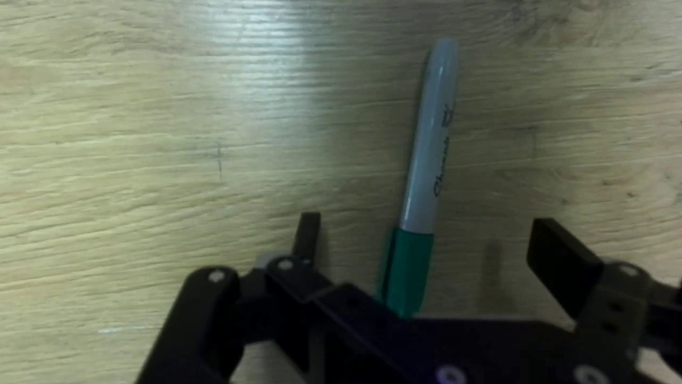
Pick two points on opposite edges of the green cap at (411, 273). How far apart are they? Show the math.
Actual size ≈ 2.0 cm
Endpoints: (384, 268), (427, 277)
Apparent size = √((427 − 384)² + (277 − 268)²) = 44 px
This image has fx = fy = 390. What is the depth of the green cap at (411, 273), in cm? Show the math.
Distance from the camera = focal length × actual size ÷ apparent size = 390 × 2.0 ÷ 44 = 17.7 cm
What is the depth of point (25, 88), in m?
0.177
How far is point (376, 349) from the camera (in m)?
0.079
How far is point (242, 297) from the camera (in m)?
0.112
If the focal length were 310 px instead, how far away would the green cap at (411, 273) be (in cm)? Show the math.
Distance from the camera = focal length × actual size ÷ apparent size = 310 × 2.0 ÷ 44 = 14.1 cm
